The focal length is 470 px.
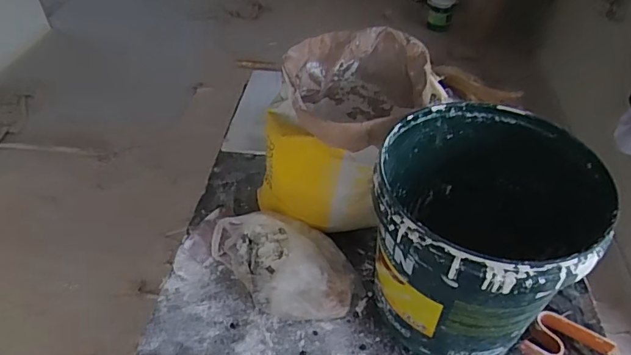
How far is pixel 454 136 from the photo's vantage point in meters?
0.79

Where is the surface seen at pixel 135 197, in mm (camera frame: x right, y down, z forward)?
(-825, 94, 2139)

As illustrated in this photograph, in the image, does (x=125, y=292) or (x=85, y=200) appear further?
(x=85, y=200)

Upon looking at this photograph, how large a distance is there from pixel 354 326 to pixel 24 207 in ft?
6.32

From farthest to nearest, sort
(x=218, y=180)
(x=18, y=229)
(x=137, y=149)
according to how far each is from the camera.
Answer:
(x=137, y=149) > (x=18, y=229) > (x=218, y=180)

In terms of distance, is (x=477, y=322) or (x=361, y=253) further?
(x=361, y=253)

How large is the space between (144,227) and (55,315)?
48.7cm

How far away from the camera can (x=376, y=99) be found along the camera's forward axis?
1006mm

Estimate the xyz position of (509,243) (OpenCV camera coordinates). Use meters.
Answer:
(0.335, 0.113, 0.808)

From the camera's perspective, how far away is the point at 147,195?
2.14 m

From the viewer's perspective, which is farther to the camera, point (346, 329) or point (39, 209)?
point (39, 209)

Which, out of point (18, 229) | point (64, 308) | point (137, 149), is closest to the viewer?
point (64, 308)

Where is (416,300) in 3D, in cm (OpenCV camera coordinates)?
(14.6, 17.8, 67.6)

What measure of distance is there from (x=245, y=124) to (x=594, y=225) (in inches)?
31.51

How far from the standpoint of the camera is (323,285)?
81.3 centimetres

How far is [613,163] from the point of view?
2094mm

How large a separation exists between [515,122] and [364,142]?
0.798 feet

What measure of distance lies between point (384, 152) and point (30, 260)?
1.86 meters

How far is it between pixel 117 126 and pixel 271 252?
210.0 cm

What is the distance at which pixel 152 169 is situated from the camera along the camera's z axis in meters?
2.25

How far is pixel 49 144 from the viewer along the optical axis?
246.3 centimetres

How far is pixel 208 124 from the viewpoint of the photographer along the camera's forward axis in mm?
2520

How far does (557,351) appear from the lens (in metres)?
0.76
